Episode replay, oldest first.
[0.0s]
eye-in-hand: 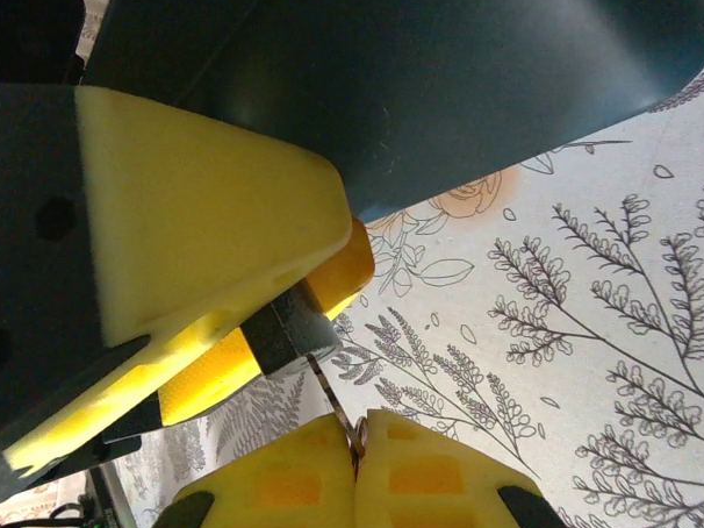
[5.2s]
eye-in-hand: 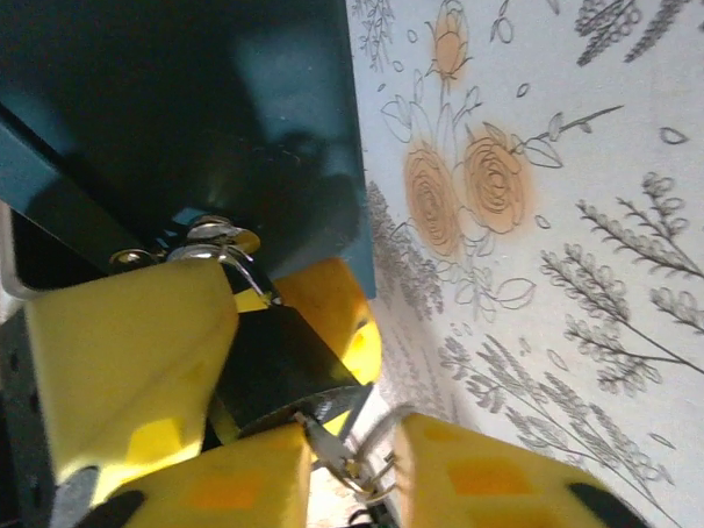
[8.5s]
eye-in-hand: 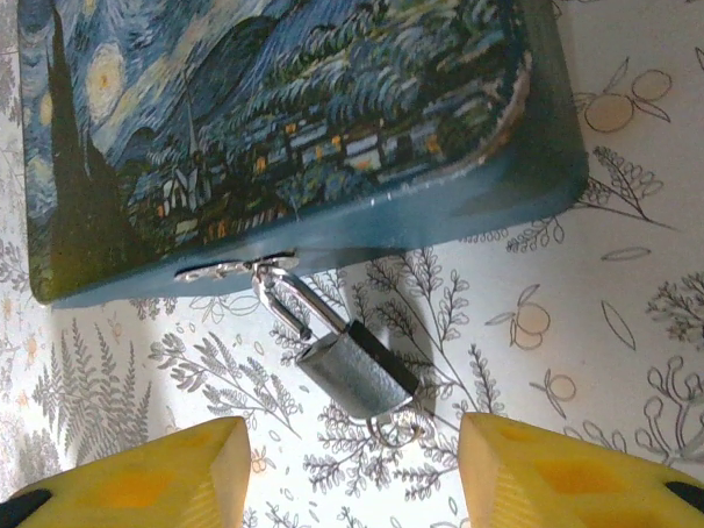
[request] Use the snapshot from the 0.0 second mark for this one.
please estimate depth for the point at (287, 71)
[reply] About 0.075 m
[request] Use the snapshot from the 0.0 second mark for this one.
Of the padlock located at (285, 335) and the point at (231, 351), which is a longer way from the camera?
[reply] The point at (231, 351)
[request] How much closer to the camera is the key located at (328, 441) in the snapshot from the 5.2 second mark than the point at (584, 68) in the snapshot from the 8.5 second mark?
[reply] 0.034 m
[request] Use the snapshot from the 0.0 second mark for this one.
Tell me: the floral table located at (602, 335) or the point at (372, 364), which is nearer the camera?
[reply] The floral table located at (602, 335)
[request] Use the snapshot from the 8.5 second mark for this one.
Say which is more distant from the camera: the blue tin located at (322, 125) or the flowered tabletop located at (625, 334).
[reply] The flowered tabletop
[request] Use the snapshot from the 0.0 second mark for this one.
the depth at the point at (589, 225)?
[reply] About 0.111 m
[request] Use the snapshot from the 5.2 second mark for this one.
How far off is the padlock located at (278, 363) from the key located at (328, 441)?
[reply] About 0.019 m
